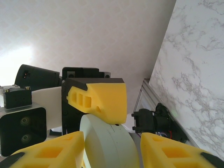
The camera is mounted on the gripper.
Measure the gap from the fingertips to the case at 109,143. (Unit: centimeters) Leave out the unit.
1.5
